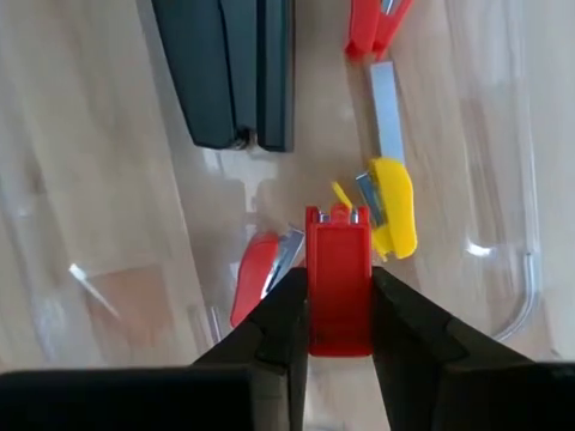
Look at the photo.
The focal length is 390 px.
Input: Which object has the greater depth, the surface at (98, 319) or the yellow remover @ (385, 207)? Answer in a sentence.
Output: Of the surface at (98, 319) and the yellow remover @ (385, 207), the one sitting further away is the surface at (98, 319).
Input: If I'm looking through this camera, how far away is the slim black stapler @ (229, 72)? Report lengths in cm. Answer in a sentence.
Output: The camera depth at the slim black stapler @ (229, 72) is 12.7 cm.
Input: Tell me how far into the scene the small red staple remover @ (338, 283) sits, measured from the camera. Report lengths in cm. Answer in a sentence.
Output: The small red staple remover @ (338, 283) lies at roughly 9.6 cm from the camera.
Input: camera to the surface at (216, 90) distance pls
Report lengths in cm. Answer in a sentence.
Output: Along the camera's viewing axis, the surface at (216, 90) is 12.6 cm out.
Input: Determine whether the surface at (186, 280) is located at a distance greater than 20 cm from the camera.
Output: no
